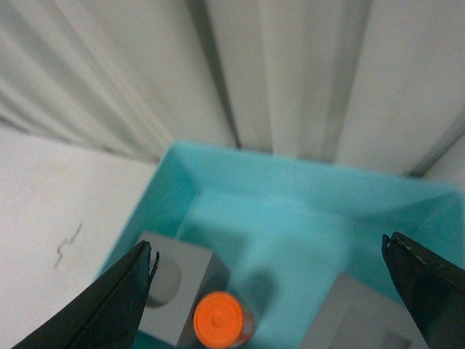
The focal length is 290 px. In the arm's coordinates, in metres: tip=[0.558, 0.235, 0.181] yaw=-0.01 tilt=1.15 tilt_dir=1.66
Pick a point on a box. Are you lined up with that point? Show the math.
Box: pixel (289, 223)
Going straight down, the gripper lands at: (287, 336)
Error right in the image ≈ 0.015 m
Error up in the image ≈ 0.127 m
Image right, in the arm's axes = (cos(yaw), sin(yaw)) = (cos(-0.01), sin(-0.01)) = (1.000, -0.010)
Image up, in the arm's axes = (-sin(yaw), cos(yaw)) = (0.010, 1.000)
Move = error right × image right + error up × image up = 0.015 × (1.000, -0.010) + 0.127 × (0.010, 1.000) = (0.016, 0.127) m
Target = tip + move = (0.558, 0.235) + (0.016, 0.127) = (0.574, 0.362) m
Length of the move = √(0.016² + 0.127²) = 0.128 m
Lined up (within 0.02 m)? 0.128 ≥ 0.02, so no
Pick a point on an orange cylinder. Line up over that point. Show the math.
Orange cylinder: pixel (223, 323)
Going straight down, the gripper lands at: (287, 336)
Error right in the image ≈ -0.051 m
Error up in the image ≈ 0.001 m
Image right, in the arm's axes = (cos(yaw), sin(yaw)) = (cos(-0.01), sin(-0.01)) = (1.000, -0.010)
Image up, in the arm's axes = (-sin(yaw), cos(yaw)) = (0.010, 1.000)
Move = error right × image right + error up × image up = -0.051 × (1.000, -0.010) + 0.001 × (0.010, 1.000) = (-0.051, 0.002) m
Target = tip + move = (0.558, 0.235) + (-0.051, 0.002) = (0.507, 0.237) m
Length of the move = √((-0.051)² + 0.002²) = 0.051 m
Lined up before the move (within 0.02 m)? 0.051 ≥ 0.02, so no
